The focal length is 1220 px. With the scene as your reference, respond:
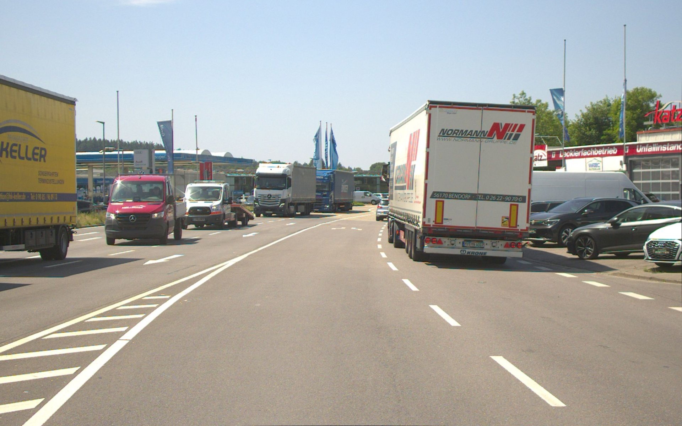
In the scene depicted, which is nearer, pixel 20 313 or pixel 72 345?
pixel 72 345

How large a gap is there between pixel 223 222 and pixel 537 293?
36776 millimetres

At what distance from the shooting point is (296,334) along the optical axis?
14.1m

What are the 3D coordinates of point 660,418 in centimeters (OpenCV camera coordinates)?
(237, 153, 896)

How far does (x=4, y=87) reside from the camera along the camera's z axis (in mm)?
24690

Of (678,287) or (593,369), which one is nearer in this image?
(593,369)

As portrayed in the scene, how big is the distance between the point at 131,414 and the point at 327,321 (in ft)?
23.5

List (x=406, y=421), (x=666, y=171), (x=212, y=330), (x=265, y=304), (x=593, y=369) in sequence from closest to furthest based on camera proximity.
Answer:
(x=406, y=421)
(x=593, y=369)
(x=212, y=330)
(x=265, y=304)
(x=666, y=171)

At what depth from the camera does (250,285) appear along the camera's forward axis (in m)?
21.5

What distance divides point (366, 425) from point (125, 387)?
2.49 m

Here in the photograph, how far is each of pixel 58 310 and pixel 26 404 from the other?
25.1 feet

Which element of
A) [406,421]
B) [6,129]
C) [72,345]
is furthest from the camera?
[6,129]

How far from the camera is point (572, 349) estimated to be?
1319cm

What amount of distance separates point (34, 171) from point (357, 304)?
10.7 meters

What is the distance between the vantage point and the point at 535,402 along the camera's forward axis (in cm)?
970

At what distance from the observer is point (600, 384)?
10.7 m

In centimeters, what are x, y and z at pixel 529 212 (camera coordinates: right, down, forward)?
(441, 9, 2811)

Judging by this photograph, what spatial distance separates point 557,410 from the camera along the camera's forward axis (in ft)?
30.1

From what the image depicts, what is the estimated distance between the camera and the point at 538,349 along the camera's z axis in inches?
520

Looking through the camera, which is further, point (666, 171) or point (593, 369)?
point (666, 171)

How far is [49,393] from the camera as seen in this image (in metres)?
9.69

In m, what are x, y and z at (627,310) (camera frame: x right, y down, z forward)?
(4.27, 1.50, 18.01)

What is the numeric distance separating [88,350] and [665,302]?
10671 mm
